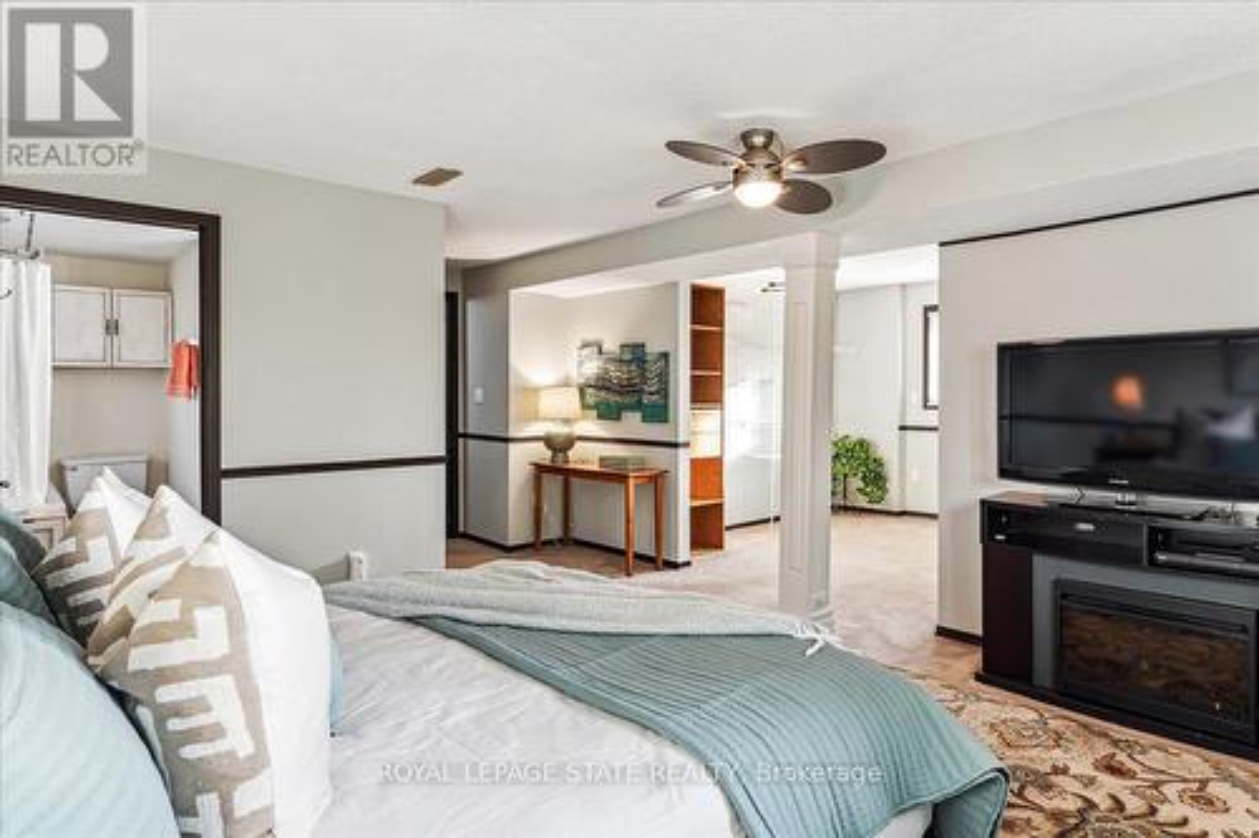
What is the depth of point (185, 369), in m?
3.65
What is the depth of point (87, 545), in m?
1.36
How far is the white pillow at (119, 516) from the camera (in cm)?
145.6
